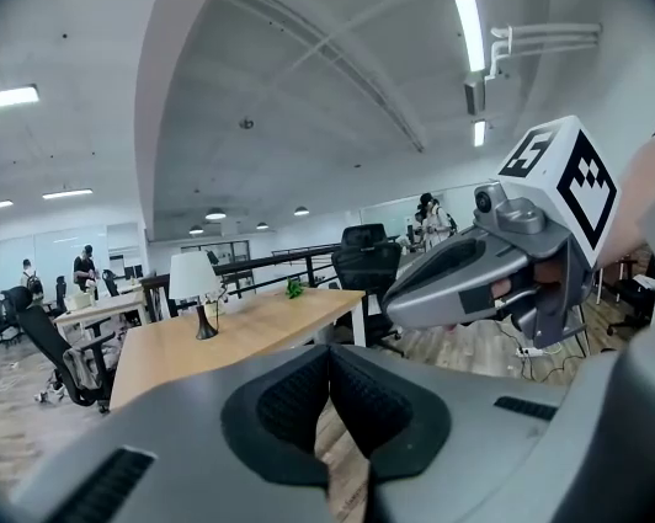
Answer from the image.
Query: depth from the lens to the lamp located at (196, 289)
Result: 0.64 m
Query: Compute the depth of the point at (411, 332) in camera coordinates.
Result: 1.96 m
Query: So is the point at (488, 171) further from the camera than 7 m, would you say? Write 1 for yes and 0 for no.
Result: 0
